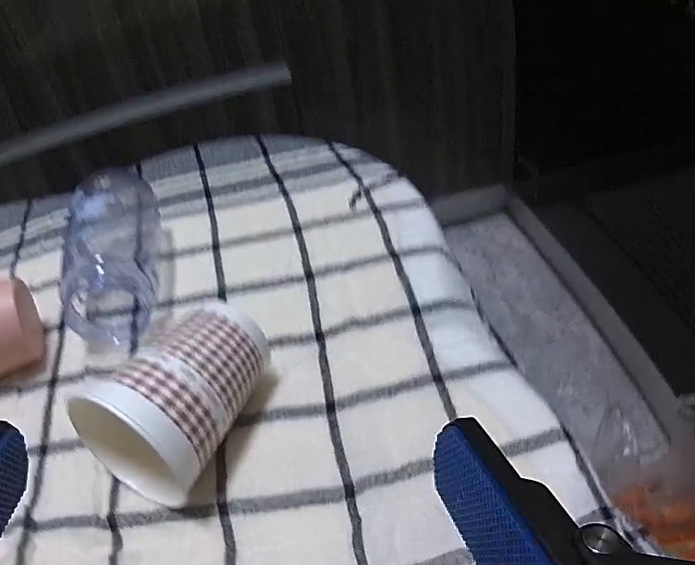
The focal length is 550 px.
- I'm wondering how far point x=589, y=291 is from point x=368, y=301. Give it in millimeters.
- 678 millimeters
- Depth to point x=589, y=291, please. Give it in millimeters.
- 885 millimeters
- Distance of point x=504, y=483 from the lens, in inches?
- 3.6 inches
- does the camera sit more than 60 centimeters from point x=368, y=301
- nope
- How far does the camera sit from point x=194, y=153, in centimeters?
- 51.7 centimeters
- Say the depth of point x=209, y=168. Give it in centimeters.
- 49.0 centimeters
